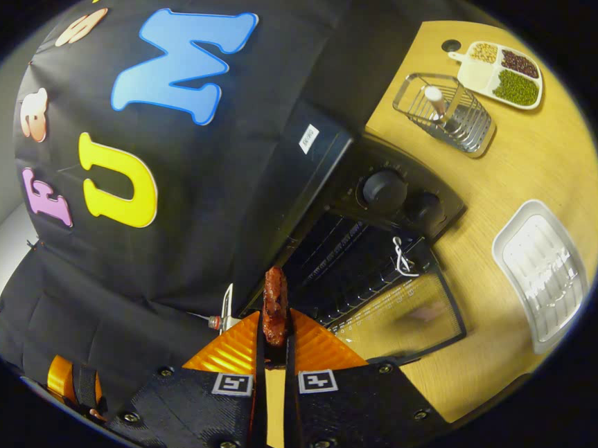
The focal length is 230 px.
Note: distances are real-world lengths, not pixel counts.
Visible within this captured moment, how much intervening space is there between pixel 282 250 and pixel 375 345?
8.30 inches

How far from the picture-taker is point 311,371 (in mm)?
69

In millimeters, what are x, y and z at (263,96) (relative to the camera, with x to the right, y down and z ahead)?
(-64, -297, 381)

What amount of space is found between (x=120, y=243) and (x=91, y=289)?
45.7 centimetres

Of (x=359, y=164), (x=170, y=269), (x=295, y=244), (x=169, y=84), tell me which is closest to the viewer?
(x=359, y=164)

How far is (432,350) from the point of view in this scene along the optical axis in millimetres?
162

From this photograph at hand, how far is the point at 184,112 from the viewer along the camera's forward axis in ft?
1.220

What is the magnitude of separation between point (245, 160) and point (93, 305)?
113.3 cm

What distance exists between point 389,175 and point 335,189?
0.145 feet

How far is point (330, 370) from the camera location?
0.222 ft

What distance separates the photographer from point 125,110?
318 mm

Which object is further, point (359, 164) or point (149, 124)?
point (149, 124)

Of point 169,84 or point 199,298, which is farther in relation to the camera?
point 199,298

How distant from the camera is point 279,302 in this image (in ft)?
0.336

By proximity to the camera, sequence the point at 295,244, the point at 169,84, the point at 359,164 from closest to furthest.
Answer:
the point at 359,164
the point at 295,244
the point at 169,84

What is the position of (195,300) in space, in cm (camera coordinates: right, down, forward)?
(-39.3, 34.6, 74.9)

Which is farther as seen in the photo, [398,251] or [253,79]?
[253,79]

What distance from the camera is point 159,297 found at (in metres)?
0.741

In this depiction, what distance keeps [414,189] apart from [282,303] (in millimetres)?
152

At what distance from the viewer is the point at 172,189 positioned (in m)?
0.479

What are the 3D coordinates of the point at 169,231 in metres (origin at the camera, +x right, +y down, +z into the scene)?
(-0.375, 0.027, 0.566)

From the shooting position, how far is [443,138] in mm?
225

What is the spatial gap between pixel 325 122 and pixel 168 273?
760 mm
